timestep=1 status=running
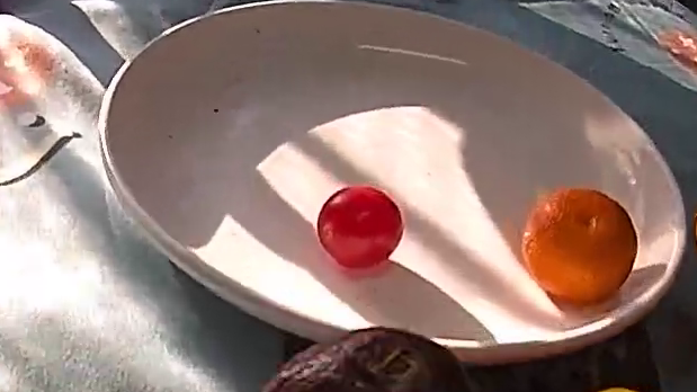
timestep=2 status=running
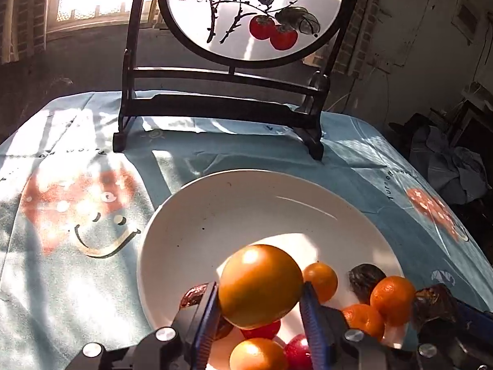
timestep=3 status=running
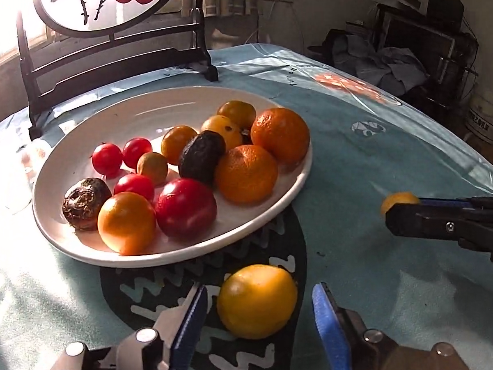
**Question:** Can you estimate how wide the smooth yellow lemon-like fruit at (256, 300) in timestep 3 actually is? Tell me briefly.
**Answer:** I'd estimate 0.042 m.

